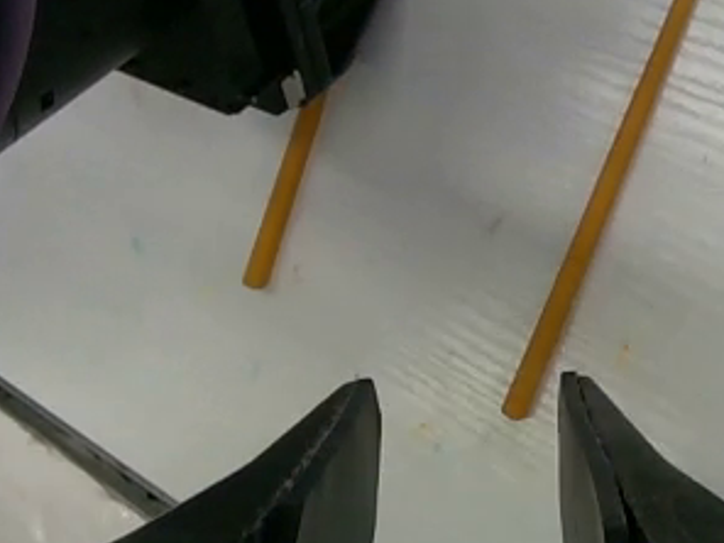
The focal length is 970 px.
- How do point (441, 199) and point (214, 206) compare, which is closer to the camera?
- point (441, 199)
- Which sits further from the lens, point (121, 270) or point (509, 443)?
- point (121, 270)
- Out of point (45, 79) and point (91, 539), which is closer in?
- point (45, 79)
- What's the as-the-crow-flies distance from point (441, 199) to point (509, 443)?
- approximately 7.7 cm
